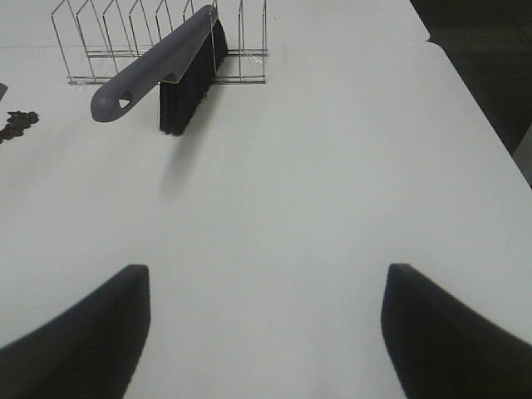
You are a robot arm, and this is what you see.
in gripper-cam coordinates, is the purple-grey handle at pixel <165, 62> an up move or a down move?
up

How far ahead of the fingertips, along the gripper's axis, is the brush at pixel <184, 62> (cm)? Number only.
42.9

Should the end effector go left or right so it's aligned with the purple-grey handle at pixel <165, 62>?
left

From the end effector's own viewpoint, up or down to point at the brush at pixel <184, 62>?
up

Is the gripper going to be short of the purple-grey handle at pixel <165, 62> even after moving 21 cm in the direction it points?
Yes

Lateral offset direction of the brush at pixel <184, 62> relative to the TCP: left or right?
left

